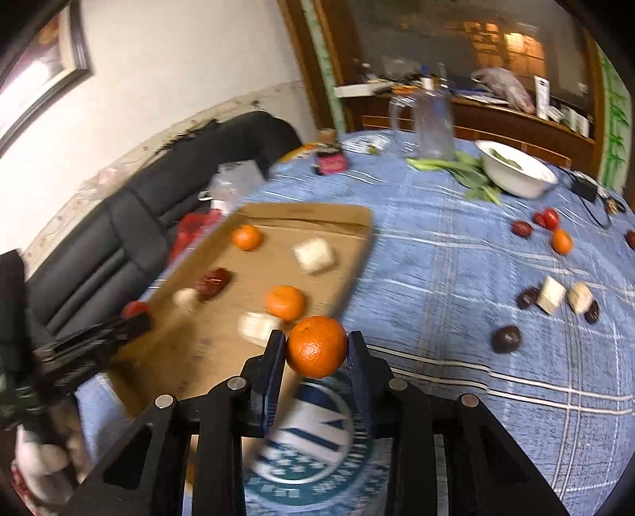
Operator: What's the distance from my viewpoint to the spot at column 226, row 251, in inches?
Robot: Approximately 13.0 in.
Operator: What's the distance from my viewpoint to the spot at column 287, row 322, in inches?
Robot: Approximately 8.3 in.
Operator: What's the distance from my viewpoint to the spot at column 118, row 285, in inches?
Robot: Approximately 30.8 in.
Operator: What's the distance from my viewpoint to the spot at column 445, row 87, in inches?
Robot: Approximately 27.1 in.
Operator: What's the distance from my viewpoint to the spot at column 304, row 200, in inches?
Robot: Approximately 14.5 in.
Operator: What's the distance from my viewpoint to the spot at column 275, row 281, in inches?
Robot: Approximately 10.2 in.
